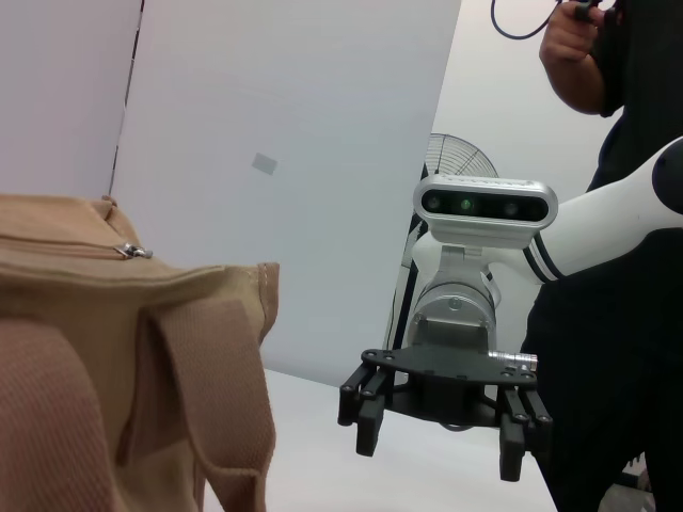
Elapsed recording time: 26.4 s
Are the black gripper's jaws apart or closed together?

Apart

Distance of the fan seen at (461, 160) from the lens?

Estimated at 2.391 m.

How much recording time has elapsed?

The elapsed recording time is 26.4 s.

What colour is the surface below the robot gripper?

White

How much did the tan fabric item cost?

Can't tell from the photo

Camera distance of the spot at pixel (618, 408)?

It's 0.891 m away.

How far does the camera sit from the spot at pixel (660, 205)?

It's 0.564 m away.

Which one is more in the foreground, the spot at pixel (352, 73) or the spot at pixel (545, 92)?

The spot at pixel (352, 73) is closer.

